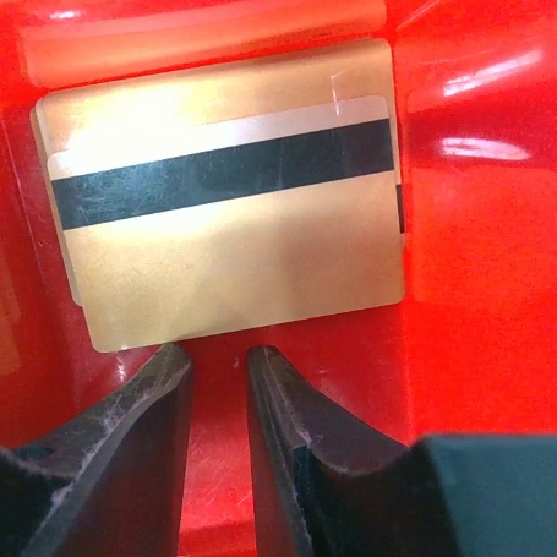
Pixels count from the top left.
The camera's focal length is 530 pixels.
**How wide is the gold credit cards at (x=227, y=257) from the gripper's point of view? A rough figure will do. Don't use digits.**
nine centimetres

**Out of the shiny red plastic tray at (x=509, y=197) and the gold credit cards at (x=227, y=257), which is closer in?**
the shiny red plastic tray

